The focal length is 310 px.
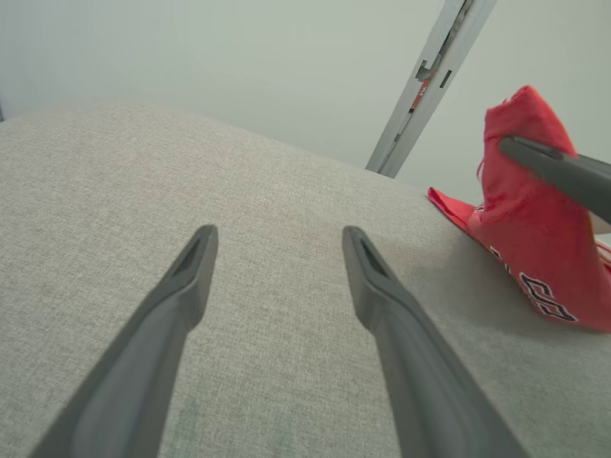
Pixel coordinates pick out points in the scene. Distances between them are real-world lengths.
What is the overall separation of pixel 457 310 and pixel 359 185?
7.18 inches

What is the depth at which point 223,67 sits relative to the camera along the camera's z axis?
633 mm

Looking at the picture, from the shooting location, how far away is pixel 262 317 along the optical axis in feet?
0.663

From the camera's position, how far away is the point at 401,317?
2.97 inches

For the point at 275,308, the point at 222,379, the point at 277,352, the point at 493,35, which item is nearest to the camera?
the point at 222,379

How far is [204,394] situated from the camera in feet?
0.529

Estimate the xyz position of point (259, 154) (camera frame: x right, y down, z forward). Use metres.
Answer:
(-0.056, -0.092, 0.374)

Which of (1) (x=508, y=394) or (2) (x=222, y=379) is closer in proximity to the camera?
(2) (x=222, y=379)

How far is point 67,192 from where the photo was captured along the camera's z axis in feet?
0.743

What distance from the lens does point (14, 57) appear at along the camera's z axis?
2.054 feet

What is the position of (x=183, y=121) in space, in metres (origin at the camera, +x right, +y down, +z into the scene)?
(-0.163, -0.145, 0.393)

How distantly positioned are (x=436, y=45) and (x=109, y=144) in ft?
1.989

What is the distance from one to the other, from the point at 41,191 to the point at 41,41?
681 millimetres

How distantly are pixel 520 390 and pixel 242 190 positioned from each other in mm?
267

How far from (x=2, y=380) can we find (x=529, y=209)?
308 millimetres

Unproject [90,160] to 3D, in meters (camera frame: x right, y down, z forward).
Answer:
(-0.202, -0.065, 0.265)

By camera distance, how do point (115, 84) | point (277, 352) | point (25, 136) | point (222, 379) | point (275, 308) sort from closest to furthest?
point (222, 379) → point (277, 352) → point (275, 308) → point (25, 136) → point (115, 84)

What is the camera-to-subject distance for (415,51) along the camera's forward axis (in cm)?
60.5

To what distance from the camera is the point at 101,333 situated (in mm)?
163

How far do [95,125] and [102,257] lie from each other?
0.688 ft

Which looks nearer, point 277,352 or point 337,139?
point 277,352

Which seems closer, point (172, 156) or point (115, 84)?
point (172, 156)

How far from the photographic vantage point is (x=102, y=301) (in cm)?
17.5
